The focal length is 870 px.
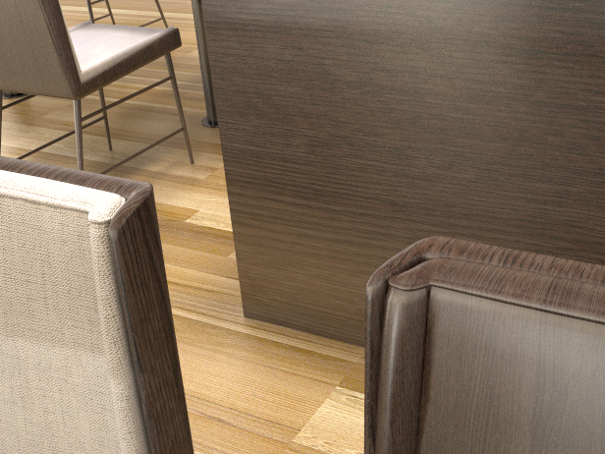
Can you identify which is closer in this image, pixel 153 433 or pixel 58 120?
pixel 153 433

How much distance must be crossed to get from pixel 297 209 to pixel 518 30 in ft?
2.16

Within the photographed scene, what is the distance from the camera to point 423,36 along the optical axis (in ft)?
5.18

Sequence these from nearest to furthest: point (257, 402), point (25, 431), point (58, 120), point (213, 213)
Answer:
1. point (25, 431)
2. point (257, 402)
3. point (213, 213)
4. point (58, 120)

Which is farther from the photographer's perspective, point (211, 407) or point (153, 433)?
point (211, 407)

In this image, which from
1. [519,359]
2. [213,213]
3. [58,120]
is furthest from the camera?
[58,120]

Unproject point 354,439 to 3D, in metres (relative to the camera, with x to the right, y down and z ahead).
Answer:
(0.10, 0.42, 1.73)

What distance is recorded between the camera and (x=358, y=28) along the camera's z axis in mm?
1642

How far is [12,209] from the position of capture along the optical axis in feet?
2.22

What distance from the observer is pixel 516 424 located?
503 millimetres

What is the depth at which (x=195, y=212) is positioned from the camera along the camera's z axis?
8.89ft

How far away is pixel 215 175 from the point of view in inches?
116

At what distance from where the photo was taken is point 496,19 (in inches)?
58.8

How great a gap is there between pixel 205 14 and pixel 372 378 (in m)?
1.40

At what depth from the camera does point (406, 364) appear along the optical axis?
20.5 inches

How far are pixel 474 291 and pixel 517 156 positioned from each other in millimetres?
1150

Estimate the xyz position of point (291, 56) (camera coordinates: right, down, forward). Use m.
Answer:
(-0.02, -0.35, 1.75)

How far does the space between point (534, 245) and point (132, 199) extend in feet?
3.83

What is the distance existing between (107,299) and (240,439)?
3.90ft

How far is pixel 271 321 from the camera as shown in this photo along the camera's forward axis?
2118 millimetres

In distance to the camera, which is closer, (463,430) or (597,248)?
(463,430)

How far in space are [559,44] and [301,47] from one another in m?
0.52

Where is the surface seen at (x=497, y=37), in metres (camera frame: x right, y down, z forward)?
(0.34, -0.33, 1.51)
